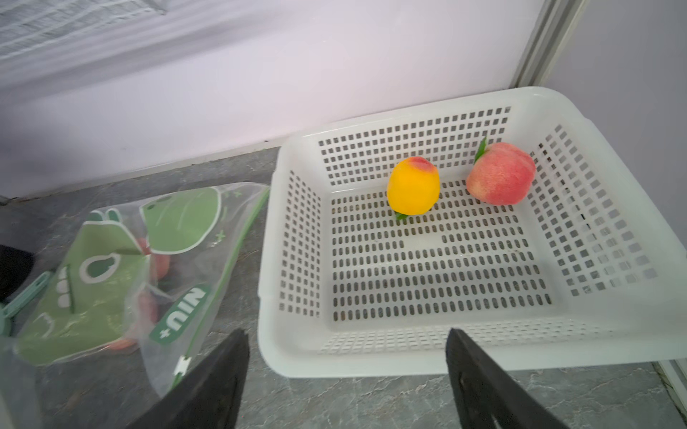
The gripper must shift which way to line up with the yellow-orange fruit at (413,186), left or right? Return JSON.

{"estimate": "right"}

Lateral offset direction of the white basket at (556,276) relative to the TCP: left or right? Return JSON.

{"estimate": "right"}

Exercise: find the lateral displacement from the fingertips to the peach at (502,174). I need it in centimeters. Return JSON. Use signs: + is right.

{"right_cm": 18.1}

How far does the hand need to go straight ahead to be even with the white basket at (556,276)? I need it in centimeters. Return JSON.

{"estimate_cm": 15.7}

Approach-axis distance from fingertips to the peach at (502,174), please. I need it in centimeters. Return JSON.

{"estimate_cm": 20.8}

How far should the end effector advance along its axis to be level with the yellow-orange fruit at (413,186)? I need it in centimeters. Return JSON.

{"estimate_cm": 21.8}

